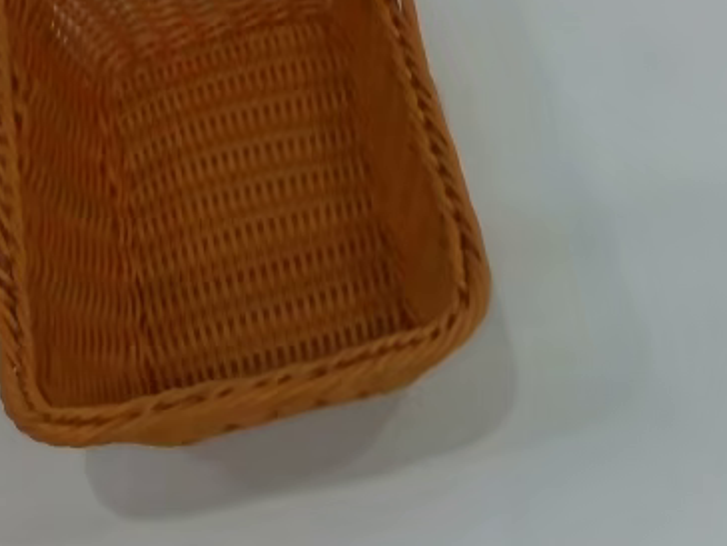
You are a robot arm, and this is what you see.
I need to know: is the surface at (278,383) nearer the camera than the surface at (642,3) is? yes
Tell me how far into the scene the surface at (184,159) sits, measured from the camera. (in centimeters) 62.9 centimetres
Next, the distance between the surface at (700,173) and the surface at (182,323). (in centimeters) 25.9 centimetres
